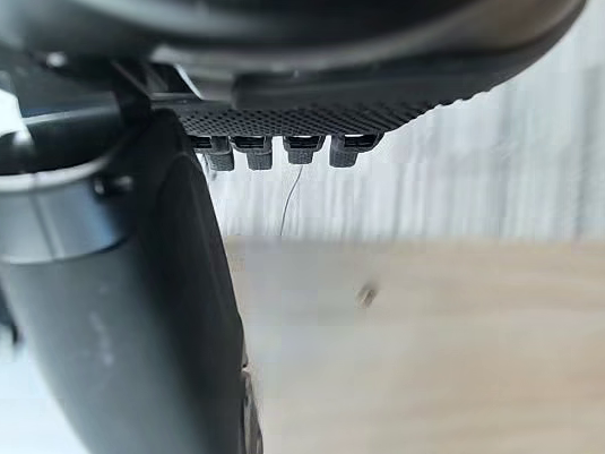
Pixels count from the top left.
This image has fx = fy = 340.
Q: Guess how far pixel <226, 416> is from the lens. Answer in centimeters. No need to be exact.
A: It's 7 centimeters away.
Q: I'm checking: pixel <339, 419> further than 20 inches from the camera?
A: No
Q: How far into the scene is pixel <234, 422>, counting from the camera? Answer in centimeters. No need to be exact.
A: 7 centimeters, roughly.
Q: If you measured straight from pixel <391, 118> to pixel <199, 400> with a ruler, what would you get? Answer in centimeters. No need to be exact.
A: About 7 centimeters.
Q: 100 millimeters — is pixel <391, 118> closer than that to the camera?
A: Yes
